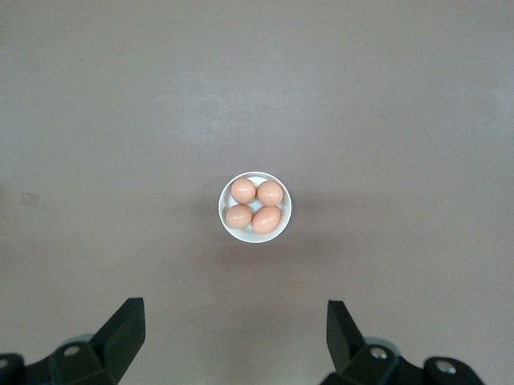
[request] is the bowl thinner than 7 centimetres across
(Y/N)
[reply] N.
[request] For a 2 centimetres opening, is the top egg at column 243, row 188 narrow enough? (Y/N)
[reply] N.
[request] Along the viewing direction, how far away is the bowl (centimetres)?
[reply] Roughly 53.0 centimetres.
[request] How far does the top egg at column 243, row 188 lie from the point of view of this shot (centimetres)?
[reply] Roughly 50.3 centimetres.
